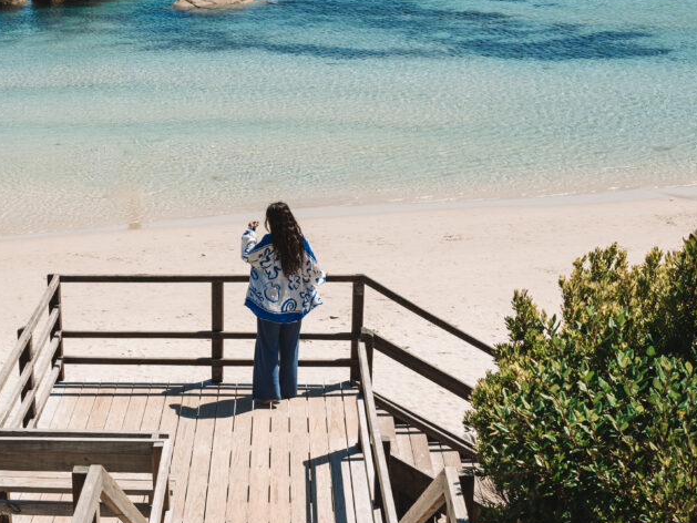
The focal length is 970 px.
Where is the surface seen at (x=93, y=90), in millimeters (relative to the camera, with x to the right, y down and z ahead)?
(-7127, -4782, 26565)

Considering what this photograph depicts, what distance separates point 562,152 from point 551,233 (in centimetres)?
538

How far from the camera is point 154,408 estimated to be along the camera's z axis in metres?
8.81

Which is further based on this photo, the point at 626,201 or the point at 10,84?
the point at 10,84

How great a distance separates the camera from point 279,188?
1954 cm

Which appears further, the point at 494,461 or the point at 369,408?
the point at 369,408

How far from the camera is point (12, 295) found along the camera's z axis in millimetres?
14208

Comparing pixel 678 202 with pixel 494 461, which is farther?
pixel 678 202

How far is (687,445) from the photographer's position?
13.9 feet

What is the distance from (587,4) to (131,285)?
100 feet

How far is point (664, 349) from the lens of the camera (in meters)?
5.53

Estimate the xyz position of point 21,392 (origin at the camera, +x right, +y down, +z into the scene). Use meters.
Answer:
(-2.75, 1.11, 8.09)

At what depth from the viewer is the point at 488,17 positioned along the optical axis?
123 feet

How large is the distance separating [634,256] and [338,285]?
508cm

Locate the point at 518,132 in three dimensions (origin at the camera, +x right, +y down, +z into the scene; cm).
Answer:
(404, -310, 2345)

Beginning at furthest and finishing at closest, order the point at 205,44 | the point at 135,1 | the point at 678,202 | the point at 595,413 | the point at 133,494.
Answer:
1. the point at 135,1
2. the point at 205,44
3. the point at 678,202
4. the point at 133,494
5. the point at 595,413

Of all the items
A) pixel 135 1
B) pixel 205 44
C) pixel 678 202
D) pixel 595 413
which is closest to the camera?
pixel 595 413

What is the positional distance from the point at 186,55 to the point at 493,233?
16191 mm

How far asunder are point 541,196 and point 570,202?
593 mm

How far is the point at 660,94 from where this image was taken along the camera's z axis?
27.0m

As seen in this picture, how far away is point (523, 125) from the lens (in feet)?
78.7

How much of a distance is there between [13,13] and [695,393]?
37.0 m

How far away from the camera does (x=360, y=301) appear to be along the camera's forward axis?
8.89 m
